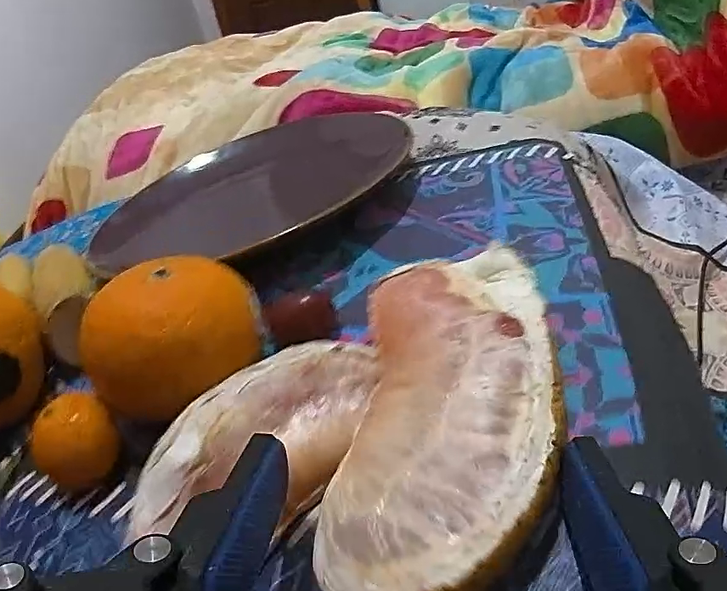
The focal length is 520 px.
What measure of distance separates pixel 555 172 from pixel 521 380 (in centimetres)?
15.6

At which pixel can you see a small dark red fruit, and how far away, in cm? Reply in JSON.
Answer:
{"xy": [301, 312], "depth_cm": 18.1}

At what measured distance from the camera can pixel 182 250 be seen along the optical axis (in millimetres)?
269

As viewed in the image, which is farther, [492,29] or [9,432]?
[492,29]

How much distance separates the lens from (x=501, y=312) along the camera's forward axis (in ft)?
0.44

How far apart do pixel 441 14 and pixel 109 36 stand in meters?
1.56

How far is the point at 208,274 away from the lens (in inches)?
6.42

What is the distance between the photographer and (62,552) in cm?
13.0

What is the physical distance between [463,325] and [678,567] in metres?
0.08

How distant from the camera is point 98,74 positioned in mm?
1768

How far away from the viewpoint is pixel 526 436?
4.16 inches

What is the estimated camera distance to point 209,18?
2.54 meters

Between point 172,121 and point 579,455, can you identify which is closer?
point 579,455

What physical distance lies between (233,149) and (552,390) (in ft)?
1.01

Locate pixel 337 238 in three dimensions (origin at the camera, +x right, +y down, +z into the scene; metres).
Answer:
(-0.012, -0.026, 0.240)

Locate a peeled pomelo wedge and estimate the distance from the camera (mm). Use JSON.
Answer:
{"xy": [449, 460], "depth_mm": 105}

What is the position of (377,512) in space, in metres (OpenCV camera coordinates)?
(0.002, 0.044, 0.102)

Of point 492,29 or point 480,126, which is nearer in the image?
point 480,126

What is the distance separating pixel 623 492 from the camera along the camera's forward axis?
8.2 centimetres
